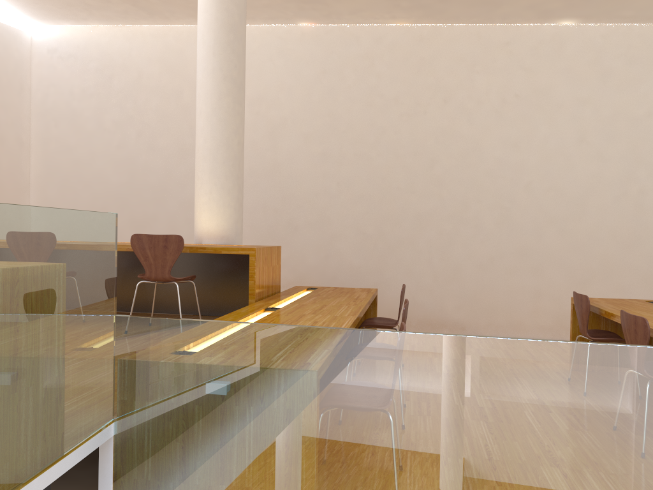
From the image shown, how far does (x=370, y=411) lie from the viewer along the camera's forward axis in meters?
1.87

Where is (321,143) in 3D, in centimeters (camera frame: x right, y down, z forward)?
(-6, -116, 647)

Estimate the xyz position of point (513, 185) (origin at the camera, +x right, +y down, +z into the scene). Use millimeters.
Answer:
(2029, -642, 6150)

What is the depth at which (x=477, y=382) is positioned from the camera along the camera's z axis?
1.78m

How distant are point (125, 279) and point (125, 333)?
3.03 m

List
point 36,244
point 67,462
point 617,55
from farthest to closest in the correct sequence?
1. point 617,55
2. point 67,462
3. point 36,244

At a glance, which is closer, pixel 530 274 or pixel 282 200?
pixel 530 274

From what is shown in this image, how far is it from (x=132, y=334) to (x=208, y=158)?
301cm

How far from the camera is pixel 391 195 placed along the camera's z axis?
20.9 ft

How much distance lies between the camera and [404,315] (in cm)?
321

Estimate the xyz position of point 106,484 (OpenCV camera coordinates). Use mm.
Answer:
(-817, 887, 2096)

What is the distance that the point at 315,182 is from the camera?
21.3 ft

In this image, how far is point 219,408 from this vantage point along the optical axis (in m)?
1.99

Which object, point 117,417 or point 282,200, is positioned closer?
point 117,417

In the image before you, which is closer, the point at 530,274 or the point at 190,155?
the point at 530,274

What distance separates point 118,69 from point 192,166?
1.52m

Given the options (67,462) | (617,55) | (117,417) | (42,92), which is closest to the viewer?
(67,462)

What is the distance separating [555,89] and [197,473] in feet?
18.3

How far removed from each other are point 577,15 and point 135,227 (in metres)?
5.44

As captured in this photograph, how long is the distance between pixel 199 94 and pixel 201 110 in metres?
0.14

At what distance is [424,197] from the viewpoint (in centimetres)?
630

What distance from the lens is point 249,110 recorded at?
660 centimetres

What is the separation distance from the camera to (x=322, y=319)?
318 centimetres
